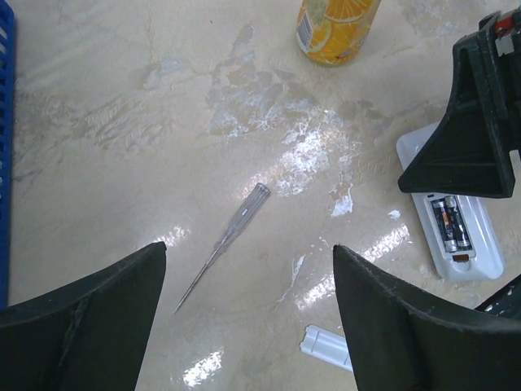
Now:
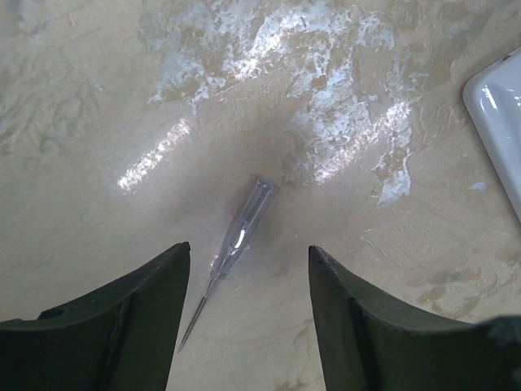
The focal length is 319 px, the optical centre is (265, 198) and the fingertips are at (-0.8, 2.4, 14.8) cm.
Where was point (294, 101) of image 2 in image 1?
[285, 145]
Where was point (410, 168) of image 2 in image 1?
[352, 194]
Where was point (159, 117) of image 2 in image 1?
[205, 142]
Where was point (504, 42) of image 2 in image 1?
[401, 133]
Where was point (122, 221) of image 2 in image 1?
[163, 202]
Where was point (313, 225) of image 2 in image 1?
[289, 224]
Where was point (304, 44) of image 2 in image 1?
[295, 117]
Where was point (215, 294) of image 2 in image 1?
[212, 267]
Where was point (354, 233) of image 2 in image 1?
[315, 233]
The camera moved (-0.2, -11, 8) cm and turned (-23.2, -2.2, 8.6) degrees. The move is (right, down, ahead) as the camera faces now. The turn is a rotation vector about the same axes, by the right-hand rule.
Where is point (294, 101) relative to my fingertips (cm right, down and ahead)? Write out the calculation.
Match in image 1: (285, 145)
Lens distortion: small
Without the rotation = (285, 145) rotated by (23.2, 2.2, -8.6) degrees = (281, -10)
Parallax in y = -10 - 101 = -111 px
Pixels from centre = -10 - 198 = -208 px
Depth = (focal length * move down - pixels from centre * move ahead) / parallax = (319 * (-11) - (-208) * 8) / (-111) = (-3509 - (-1664)) / (-111) = -1845 / (-111) = 16.6 cm
Right of the camera = (x - centre x) * depth / focal length = (294 - 265) * 16.6 / 319 = 1.5 cm
Down from the camera = (y - centre y) * depth / focal length = (101 - 198) * 16.6 / 319 = -5.0 cm
From the fingertips = (right, down, depth) - fingertips = (1.5, -5.0, 16.6) - (-0.8, 2.4, 14.8) = (2.3, -7.4, 1.8) cm
Would the fingertips close on that exact spot? no
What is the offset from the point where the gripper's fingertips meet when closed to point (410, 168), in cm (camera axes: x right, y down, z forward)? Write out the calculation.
Match in image 1: (352, 194)
Lens distortion: small
Without the rotation = (352, 194) rotated by (23.2, 2.2, -8.6) degrees = (363, 40)
Parallax in y = 40 - 168 = -128 px
Pixels from centre = 40 - 198 = -158 px
Depth = (focal length * move down - pixels from centre * move ahead) / parallax = (319 * (-11) - (-158) * 8) / (-128) = (-3509 - (-1264)) / (-128) = -2245 / (-128) = 17.5 cm
Right of the camera = (x - centre x) * depth / focal length = (410 - 265) * 17.5 / 319 = 8.0 cm
Down from the camera = (y - centre y) * depth / focal length = (168 - 198) * 17.5 / 319 = -1.6 cm
From the fingertips = (right, down, depth) - fingertips = (8.0, -1.6, 17.5) - (-0.8, 2.4, 14.8) = (8.8, -4.0, 2.7) cm
Would the fingertips close on that exact spot? no
